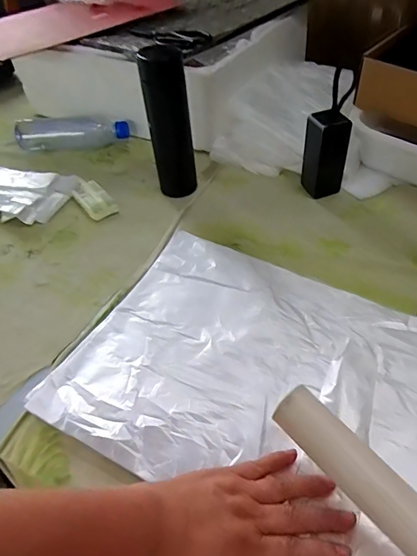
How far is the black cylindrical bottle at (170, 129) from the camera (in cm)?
66.3
